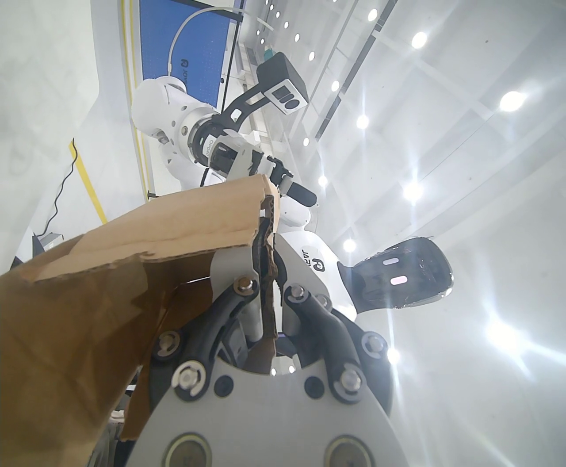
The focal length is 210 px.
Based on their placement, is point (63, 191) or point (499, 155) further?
point (499, 155)

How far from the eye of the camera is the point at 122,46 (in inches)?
79.27

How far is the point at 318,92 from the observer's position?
5.366 m

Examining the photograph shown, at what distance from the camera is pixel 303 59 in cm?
557.4

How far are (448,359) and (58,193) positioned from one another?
5005mm

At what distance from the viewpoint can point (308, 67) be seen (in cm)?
547.6

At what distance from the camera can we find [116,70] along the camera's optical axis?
6.523 feet

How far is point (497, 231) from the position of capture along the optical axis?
2714 mm

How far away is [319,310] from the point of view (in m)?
0.080

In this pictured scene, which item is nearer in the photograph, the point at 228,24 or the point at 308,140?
the point at 228,24

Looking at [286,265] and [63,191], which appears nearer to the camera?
[286,265]

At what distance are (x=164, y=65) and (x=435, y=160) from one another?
167.30 inches

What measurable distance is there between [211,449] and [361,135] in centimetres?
540.9

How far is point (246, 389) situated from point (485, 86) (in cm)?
465.5

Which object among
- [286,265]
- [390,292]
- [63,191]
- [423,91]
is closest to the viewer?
[286,265]

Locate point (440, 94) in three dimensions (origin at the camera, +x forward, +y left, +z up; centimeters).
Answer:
(326.9, -281.9, 236.6)

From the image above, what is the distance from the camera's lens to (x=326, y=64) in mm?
4991

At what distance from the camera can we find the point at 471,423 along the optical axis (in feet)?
8.425

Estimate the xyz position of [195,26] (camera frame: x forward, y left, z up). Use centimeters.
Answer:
(208.7, 79.4, 222.9)

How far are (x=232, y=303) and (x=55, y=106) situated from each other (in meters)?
0.510

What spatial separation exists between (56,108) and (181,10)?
2674 millimetres

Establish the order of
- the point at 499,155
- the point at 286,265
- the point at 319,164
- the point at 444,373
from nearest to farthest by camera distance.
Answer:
the point at 286,265
the point at 499,155
the point at 444,373
the point at 319,164

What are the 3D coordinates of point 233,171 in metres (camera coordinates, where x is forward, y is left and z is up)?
(0.204, 0.036, 0.063)
